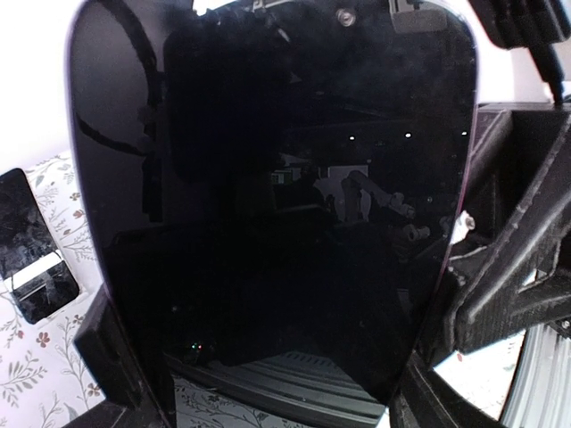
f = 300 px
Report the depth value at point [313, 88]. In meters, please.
About 0.045 m
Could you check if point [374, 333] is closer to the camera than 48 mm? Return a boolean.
False
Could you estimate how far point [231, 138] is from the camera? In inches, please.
About 1.9 in
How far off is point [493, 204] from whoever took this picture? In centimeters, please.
About 10.2 cm
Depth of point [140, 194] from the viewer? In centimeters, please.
About 5.0 cm
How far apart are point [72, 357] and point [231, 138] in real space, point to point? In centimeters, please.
About 29.3 cm
